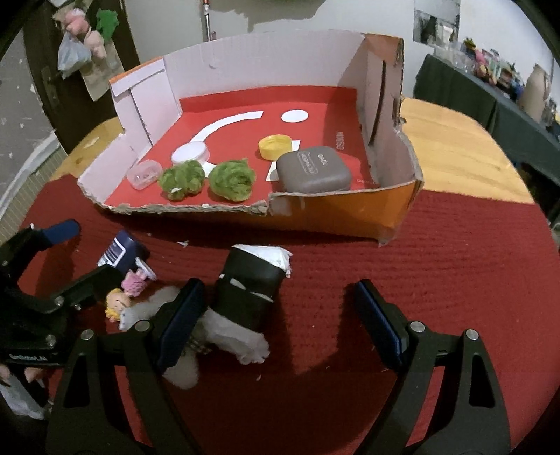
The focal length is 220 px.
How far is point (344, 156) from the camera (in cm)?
18.6
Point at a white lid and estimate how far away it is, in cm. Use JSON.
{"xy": [191, 151], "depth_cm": 19.9}
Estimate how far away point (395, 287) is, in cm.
11.7
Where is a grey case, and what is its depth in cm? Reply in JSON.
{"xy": [315, 169], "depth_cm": 14.2}
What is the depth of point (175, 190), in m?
0.153
